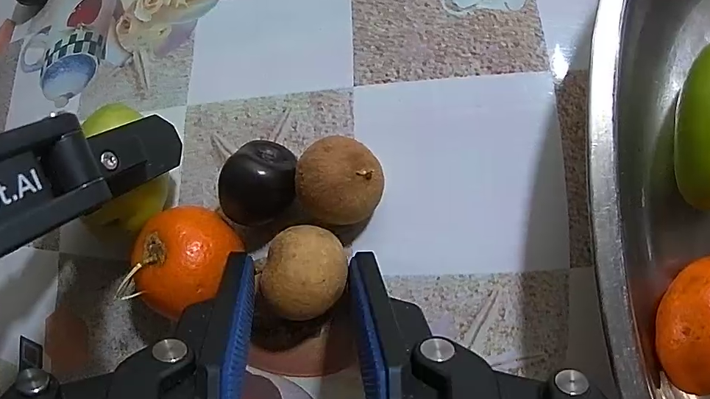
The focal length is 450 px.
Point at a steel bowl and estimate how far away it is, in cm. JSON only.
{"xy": [667, 1], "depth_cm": 10.4}
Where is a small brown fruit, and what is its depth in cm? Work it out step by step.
Pixel: (341, 177)
Edge pixels: (339, 135), (339, 224)
Apparent span = 224 − 135 = 89 px
Physical span ≈ 2.5 cm
Distance from the camera = focal length × physical span ÷ apparent span = 450 × 2.5 ÷ 89 = 12.6 cm
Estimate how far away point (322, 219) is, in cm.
12.9
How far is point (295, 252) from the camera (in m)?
0.120
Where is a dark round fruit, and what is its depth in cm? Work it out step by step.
Pixel: (254, 187)
Edge pixels: (254, 224), (259, 140)
Apparent span = √((259 − 254)² + (224 − 140)²) = 84 px
Physical span ≈ 2.6 cm
Distance from the camera = focal length × physical span ÷ apparent span = 450 × 2.6 ÷ 84 = 13.9 cm
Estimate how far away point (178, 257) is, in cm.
12.2
